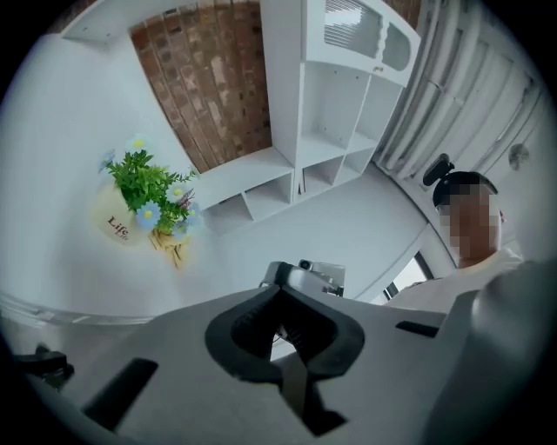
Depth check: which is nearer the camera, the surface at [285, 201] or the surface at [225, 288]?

surface at [225, 288]

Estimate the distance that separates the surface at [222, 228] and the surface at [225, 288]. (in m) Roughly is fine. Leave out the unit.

0.36

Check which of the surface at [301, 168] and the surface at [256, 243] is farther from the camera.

surface at [256, 243]

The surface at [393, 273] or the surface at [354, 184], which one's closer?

surface at [393, 273]

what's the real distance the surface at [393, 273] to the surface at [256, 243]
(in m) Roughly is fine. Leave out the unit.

1.13

